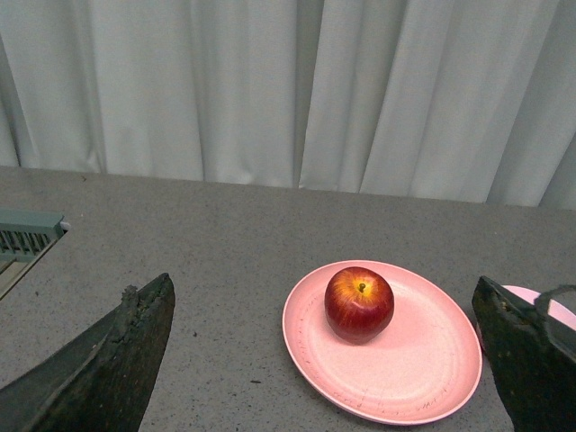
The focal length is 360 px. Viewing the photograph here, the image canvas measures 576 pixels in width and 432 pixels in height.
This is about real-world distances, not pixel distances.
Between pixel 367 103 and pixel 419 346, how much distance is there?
0.427m

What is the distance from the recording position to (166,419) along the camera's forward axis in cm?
34.3

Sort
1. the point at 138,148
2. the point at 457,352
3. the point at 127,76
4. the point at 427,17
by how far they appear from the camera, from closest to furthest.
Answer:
the point at 457,352 < the point at 427,17 < the point at 127,76 < the point at 138,148

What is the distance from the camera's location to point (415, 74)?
59.8 centimetres

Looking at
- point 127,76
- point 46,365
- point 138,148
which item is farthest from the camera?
point 138,148

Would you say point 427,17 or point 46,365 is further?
point 427,17

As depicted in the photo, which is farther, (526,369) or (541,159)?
(541,159)

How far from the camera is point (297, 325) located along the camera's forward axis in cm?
43.0

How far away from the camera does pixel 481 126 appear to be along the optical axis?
652 millimetres

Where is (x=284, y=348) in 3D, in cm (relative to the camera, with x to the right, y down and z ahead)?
(-0.3, 14.8, 41.8)

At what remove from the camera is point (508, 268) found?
57.1 centimetres

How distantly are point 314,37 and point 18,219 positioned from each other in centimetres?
58.3

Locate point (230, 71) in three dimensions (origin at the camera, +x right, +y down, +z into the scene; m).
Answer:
(-0.100, -0.266, 0.632)

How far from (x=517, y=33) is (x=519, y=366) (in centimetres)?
67.0

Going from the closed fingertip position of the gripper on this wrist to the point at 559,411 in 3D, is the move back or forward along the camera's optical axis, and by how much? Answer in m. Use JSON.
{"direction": "back", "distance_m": 0.030}

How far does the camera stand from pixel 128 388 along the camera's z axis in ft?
0.250

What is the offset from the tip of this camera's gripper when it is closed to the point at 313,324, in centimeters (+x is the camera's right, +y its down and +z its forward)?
(2.2, 10.7, 33.7)

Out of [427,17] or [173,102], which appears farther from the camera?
[173,102]

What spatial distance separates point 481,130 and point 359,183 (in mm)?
242

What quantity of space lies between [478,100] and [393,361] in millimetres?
486

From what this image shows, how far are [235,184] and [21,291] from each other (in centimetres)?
40.2

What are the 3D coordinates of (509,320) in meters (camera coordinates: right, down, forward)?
(0.052, 0.023, 0.083)

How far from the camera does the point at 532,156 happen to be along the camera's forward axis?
0.692 m

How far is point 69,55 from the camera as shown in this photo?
0.641 m

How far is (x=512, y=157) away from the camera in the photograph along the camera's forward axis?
707 mm

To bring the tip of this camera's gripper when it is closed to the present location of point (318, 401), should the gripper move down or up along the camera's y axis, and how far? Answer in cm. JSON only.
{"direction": "down", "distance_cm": 16.6}

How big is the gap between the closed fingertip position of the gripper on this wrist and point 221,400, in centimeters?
31.7
